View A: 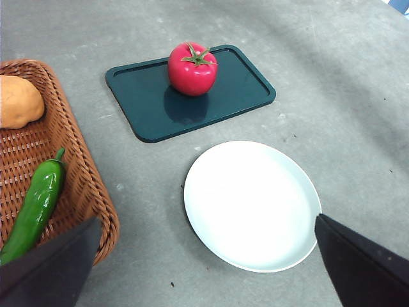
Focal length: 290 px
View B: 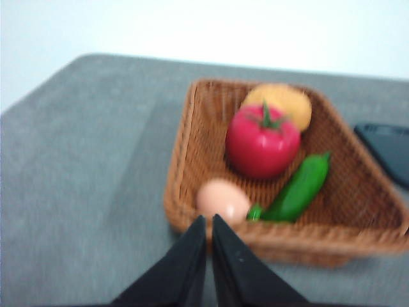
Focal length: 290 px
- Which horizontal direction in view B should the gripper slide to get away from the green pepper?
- left
